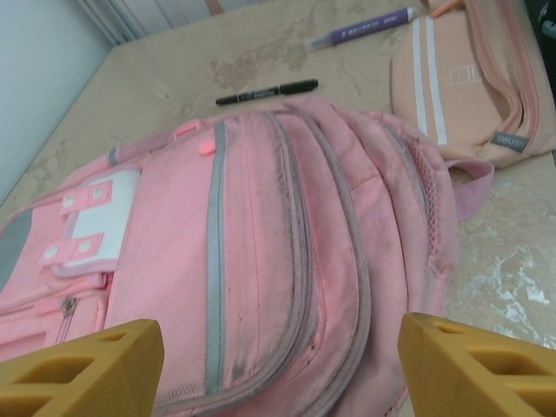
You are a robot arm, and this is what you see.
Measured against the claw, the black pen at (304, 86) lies right.
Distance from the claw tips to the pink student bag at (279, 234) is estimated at 10.5 centimetres.
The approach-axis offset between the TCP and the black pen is 35.2 centimetres.
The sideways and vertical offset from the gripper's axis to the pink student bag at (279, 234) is 0.1 centimetres to the right and 2.9 centimetres down.
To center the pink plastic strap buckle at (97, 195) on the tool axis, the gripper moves 17.1 centimetres to the left and 5.9 centimetres down.
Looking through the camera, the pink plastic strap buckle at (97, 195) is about 32.1 centimetres away.
